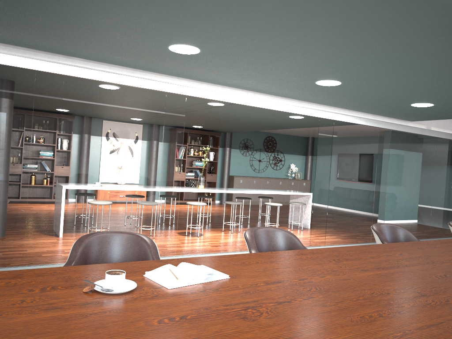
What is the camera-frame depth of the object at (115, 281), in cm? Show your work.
Edge pixels: (94, 283), (136, 283)
Actual size across the line of sight ≈ 14.2 cm
Apparent size = 136 - 94 = 42 px
Focal length ≈ 390 px
Depth = focal length × actual size / apparent size = 390 × 14.2 / 42 = 131.9 cm
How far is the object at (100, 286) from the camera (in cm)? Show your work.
Edge pixels: (83, 289), (113, 289)
Actual size across the line of sight ≈ 9.8 cm
Apparent size = 113 - 83 = 30 px
Depth = focal length × actual size / apparent size = 390 × 9.8 / 30 = 127.4 cm
